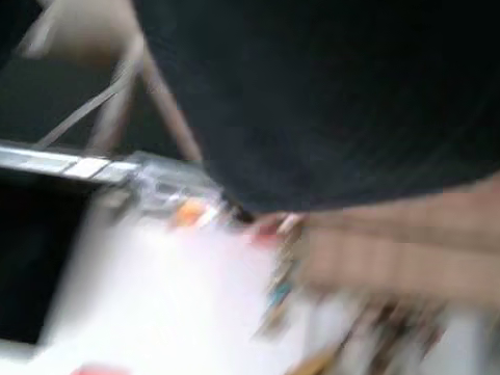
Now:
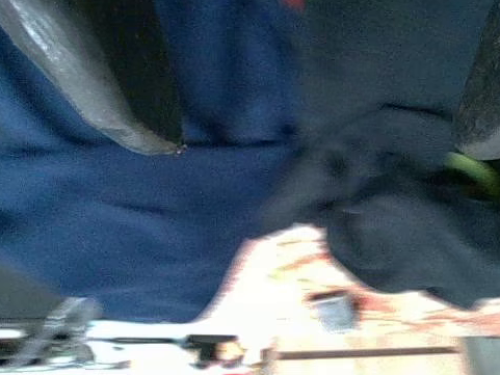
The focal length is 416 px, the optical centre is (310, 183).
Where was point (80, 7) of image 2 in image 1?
moved
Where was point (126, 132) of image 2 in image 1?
moved
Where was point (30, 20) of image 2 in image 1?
moved
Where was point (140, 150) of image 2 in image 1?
moved
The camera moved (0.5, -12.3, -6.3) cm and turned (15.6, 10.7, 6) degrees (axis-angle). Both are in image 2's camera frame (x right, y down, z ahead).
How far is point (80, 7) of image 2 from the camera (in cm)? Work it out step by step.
Same point in image 1: it moved, so can't triangulate
Depth ≈ 5.7 cm
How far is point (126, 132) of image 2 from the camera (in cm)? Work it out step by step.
Same point in image 1: it moved, so can't triangulate
Depth ≈ 7.6 cm
